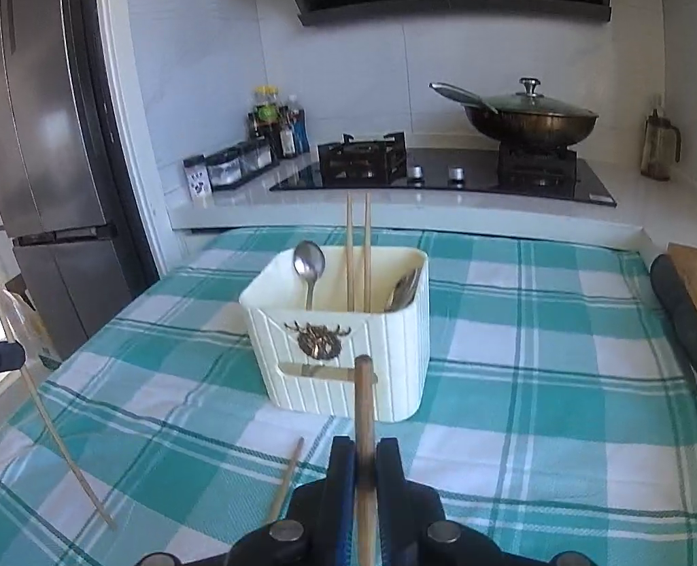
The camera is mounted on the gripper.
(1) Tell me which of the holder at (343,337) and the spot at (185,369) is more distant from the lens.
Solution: spot at (185,369)
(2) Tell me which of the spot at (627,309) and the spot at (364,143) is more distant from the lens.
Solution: spot at (364,143)
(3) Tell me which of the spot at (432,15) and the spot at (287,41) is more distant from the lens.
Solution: spot at (287,41)
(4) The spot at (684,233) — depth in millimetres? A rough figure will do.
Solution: 559
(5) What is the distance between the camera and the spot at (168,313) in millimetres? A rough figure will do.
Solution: 622
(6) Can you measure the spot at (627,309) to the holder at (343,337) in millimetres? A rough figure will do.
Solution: 410
